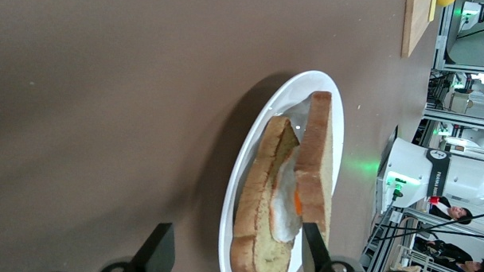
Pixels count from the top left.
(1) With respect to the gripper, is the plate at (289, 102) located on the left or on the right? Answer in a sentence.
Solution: With the gripper as reference, the plate at (289, 102) sits to the right.
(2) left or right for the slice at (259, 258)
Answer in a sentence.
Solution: To center on the slice at (259, 258), the arm must translate right.
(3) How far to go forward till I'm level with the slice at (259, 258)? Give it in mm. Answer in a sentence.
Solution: The gripper's remaining advance to be level with the slice at (259, 258) is 76 mm.
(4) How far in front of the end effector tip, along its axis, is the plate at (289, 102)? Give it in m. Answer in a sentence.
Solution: Only counting the approach direction, the plate at (289, 102) is forward of the fingertip plane by 0.127 m.
